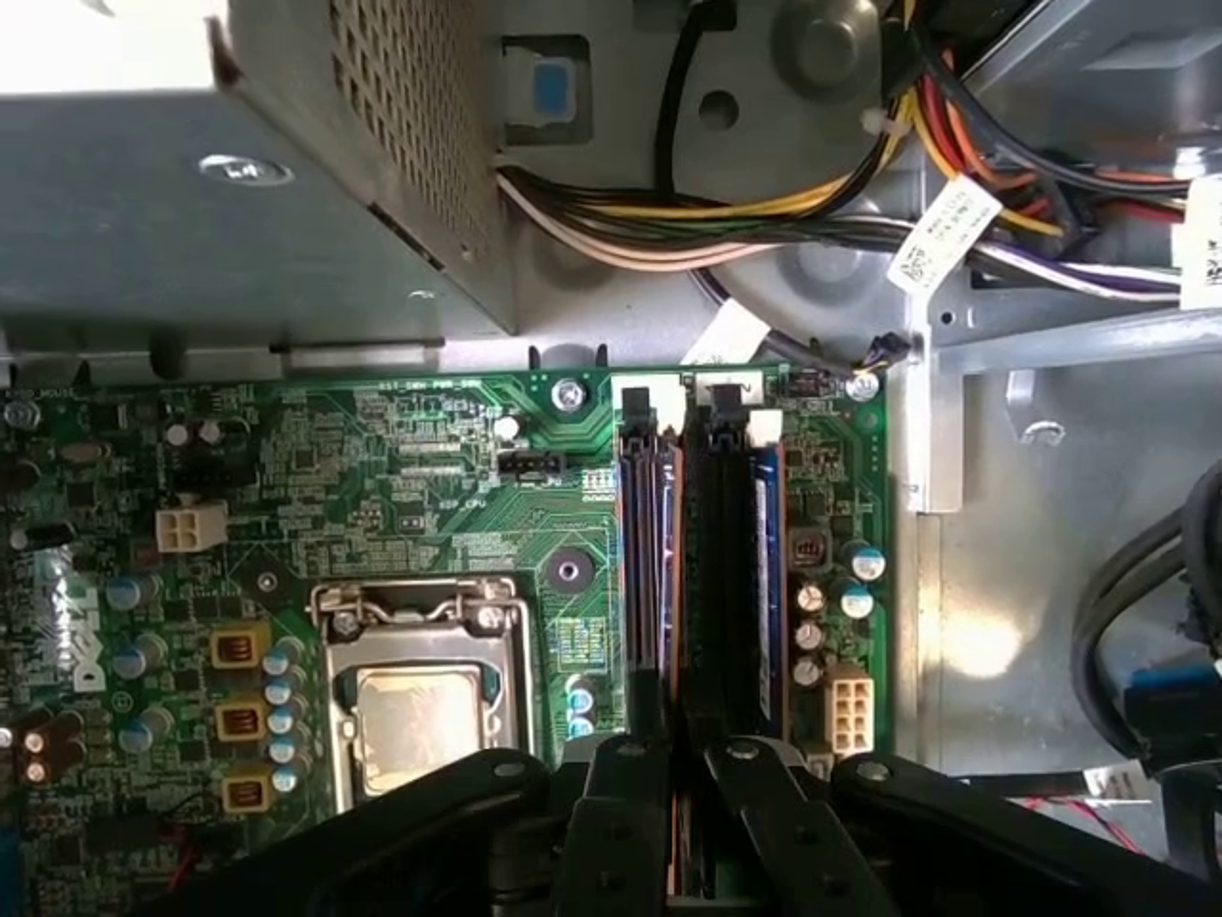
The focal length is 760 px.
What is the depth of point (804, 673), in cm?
17.9
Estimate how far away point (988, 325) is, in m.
0.190
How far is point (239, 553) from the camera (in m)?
0.185
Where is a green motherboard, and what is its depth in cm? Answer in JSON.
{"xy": [214, 539], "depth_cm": 18.0}
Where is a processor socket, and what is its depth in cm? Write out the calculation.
Pixel: (426, 654)
Endpoints: (330, 698), (531, 672)
Span in pixels = √((531 − 330)² + (698 − 672)²) = 203 px
True span ≈ 4.9 cm
Depth = focal length × true span ÷ span in pixels = 760 × 4.9 ÷ 203 = 18.3 cm
